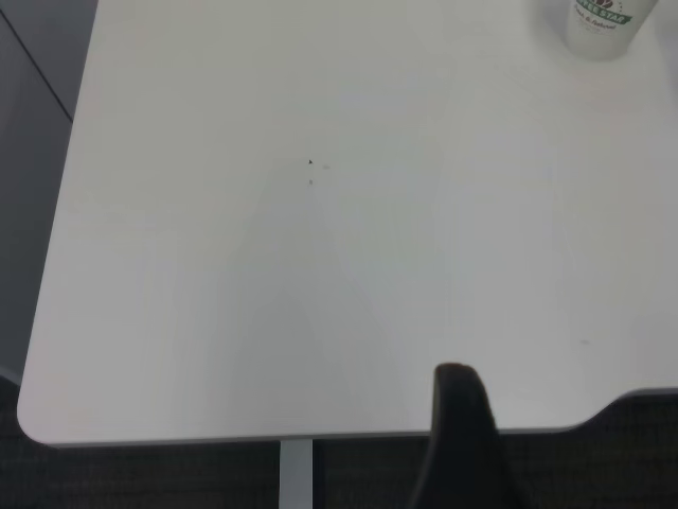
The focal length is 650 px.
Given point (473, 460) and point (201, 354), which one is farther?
point (201, 354)

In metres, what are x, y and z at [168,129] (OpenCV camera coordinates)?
(-0.157, -0.117, 0.578)

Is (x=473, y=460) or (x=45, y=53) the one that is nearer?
(x=473, y=460)

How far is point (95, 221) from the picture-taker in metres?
0.540

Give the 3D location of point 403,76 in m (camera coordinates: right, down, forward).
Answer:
(0.052, -0.169, 0.593)

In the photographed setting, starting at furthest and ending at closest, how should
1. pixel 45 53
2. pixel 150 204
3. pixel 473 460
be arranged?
pixel 45 53
pixel 150 204
pixel 473 460

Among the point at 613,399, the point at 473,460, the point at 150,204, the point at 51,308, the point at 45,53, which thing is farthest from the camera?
the point at 45,53

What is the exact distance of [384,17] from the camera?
24.61 inches

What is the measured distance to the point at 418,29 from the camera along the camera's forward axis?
61.6 cm

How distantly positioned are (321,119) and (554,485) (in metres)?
0.933

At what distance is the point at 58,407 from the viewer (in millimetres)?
473

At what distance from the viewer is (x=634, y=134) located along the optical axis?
55.4 centimetres

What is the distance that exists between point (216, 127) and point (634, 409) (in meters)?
1.044

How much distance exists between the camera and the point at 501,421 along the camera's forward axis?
454mm

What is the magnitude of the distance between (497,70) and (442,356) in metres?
0.277

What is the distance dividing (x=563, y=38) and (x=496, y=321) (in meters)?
0.290

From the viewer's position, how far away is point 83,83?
60.5 cm

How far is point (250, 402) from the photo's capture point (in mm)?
467

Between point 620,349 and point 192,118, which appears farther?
point 192,118

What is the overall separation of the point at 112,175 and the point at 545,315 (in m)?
0.373

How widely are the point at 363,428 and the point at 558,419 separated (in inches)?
5.32

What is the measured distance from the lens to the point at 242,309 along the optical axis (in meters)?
0.500

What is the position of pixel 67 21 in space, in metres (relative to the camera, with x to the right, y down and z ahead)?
(-0.472, -0.408, 1.110)
